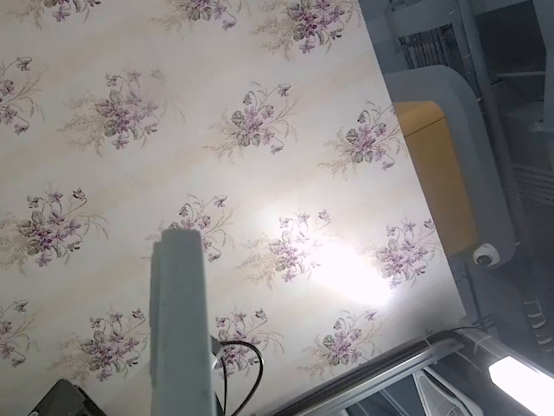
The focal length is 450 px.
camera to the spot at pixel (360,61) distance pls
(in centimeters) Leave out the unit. 85.2
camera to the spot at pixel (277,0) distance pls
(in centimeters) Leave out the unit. 77.8
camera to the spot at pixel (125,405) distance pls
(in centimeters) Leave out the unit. 81.1
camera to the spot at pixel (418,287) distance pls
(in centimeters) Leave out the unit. 96.0
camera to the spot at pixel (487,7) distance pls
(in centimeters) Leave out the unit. 243.9
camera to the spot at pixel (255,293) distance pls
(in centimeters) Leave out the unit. 85.7
